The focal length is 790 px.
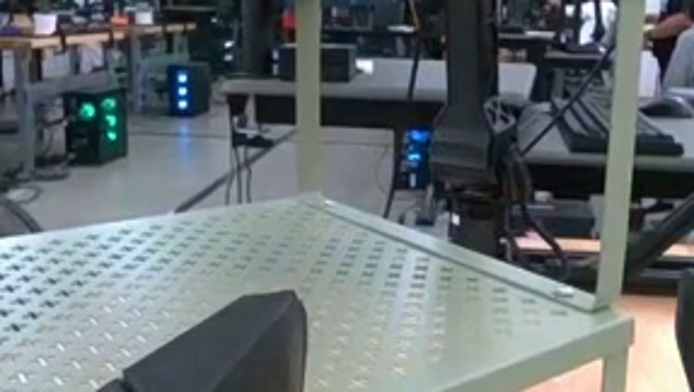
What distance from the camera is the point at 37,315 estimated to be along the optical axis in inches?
11.16

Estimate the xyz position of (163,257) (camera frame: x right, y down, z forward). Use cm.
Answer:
(-7.9, 2.6, 35.0)

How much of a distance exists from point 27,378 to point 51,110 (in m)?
4.198

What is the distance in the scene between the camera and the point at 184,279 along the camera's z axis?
0.324 metres

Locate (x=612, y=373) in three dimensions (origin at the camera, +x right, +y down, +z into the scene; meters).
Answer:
(0.103, 0.068, 0.297)

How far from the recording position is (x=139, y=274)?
329 millimetres

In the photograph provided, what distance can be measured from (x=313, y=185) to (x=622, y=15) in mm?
228

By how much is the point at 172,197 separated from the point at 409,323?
10.629ft

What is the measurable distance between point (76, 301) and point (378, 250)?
134 millimetres

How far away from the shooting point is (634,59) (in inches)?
10.79

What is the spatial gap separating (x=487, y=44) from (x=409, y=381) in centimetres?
50.2

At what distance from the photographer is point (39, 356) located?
0.826ft

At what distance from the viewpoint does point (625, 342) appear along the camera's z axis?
29.6 centimetres

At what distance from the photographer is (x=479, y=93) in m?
0.706

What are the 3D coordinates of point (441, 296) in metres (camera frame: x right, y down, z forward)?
(0.038, 0.040, 0.316)

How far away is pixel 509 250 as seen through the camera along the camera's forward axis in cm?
77.1

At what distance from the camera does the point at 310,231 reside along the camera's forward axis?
0.390 m
